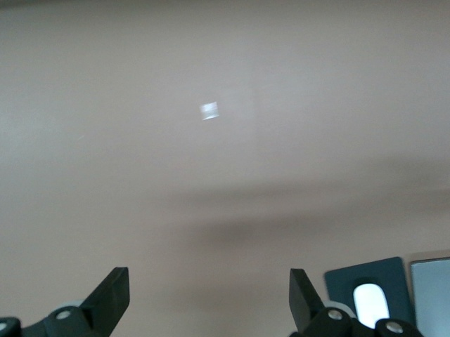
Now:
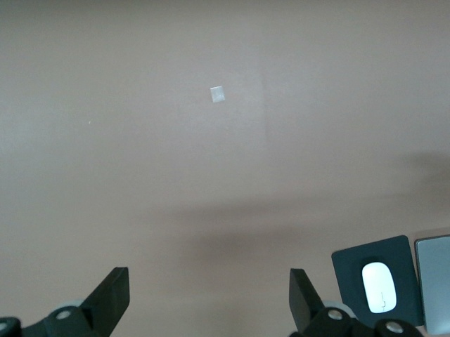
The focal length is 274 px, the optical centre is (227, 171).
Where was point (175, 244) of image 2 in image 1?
[165, 259]
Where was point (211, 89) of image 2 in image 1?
[203, 105]
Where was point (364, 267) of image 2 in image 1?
[357, 288]
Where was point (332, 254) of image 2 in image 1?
[325, 273]
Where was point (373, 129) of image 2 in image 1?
[369, 148]
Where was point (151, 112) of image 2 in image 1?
[142, 126]
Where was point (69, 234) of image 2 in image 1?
[61, 246]
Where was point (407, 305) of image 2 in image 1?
hidden
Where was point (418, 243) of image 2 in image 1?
[413, 265]
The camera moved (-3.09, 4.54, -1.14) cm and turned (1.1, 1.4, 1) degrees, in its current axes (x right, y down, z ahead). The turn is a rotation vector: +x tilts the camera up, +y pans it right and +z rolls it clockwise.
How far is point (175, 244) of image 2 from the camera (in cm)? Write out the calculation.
Match in image 1: (165, 259)
Lens distortion: small
Corrected for the turn = (165, 259) rotated by (-1.1, -1.4, -1) degrees = (159, 267)
Disparity in y = 267 - 244 = 23 px
Pixels from centre = 267 - 171 = 96 px
Depth = (focal length * move down - pixels from centre * move ahead) / disparity = (274 * 4.54 - 96 * (-1.14)) / 23 = (1243.96 - (-109.44)) / 23 = 1353.4 / 23 = 58.8 cm
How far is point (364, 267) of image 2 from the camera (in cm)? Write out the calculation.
Match in image 1: (357, 288)
Lens distortion: small
Corrected for the turn = (357, 288) rotated by (-1.1, -1.4, -1) degrees = (352, 291)
Disparity in y = 291 - 267 = 24 px
Pixels from centre = 291 - 171 = 120 px
Depth = (focal length * move down - pixels from centre * move ahead) / disparity = (274 * 4.54 - 120 * (-1.14)) / 24 = (1243.96 - (-136.8)) / 24 = 1380.76 / 24 = 57.5 cm
